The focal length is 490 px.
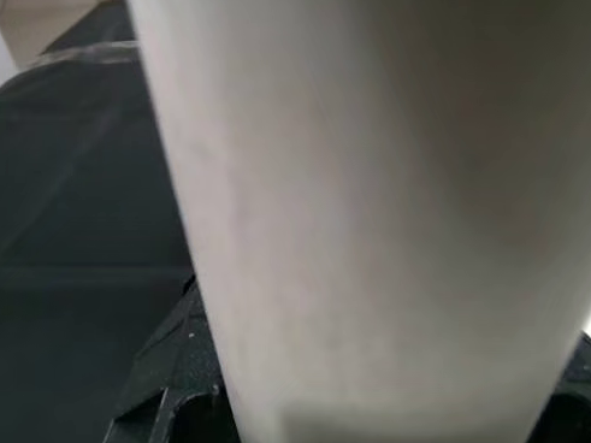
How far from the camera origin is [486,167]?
0.138 feet

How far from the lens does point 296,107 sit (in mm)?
42

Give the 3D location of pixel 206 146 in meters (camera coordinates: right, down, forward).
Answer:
(-0.009, -0.008, 0.049)

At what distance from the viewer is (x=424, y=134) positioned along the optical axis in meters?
0.041

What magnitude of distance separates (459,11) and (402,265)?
0.078 ft

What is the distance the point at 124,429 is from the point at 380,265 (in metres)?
0.038

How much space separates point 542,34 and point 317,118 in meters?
0.019

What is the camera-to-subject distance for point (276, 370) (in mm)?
56

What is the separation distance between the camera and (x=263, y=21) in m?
0.039

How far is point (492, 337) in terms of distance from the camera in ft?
0.174

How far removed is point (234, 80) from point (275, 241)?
0.017 metres

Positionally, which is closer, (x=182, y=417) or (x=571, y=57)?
(x=571, y=57)

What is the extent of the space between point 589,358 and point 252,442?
0.047 m

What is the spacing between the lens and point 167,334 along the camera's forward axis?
74 mm

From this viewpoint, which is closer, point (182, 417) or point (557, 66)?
point (557, 66)

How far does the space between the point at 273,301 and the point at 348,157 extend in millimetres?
19

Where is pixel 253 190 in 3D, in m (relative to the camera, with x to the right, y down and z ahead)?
(-0.004, -0.003, 0.049)

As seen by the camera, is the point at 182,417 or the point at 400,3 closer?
the point at 400,3

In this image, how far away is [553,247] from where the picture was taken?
4.7 cm

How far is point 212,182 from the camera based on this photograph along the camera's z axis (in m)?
0.051

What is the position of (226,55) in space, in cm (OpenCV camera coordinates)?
(-0.6, -1.5, 4.2)
